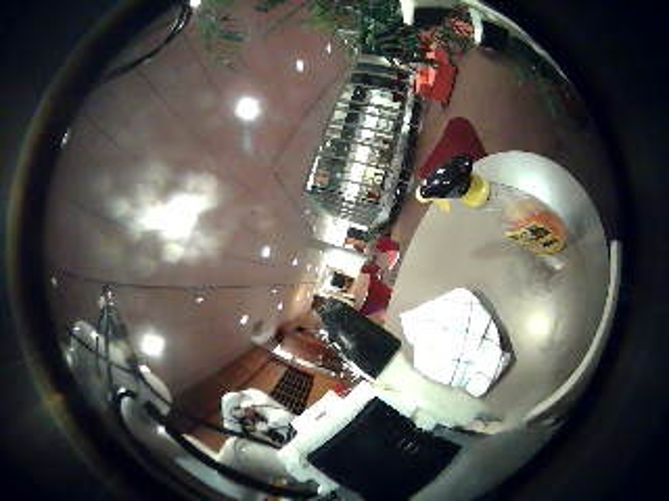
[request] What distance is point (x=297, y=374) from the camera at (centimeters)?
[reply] Point (x=297, y=374) sits about 344.7 centimeters away.
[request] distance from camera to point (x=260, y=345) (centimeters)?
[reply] It's about 419.5 centimeters away.
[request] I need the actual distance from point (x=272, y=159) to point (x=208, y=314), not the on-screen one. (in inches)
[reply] Looks like 122.6 inches.
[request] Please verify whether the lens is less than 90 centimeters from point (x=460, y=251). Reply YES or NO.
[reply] YES
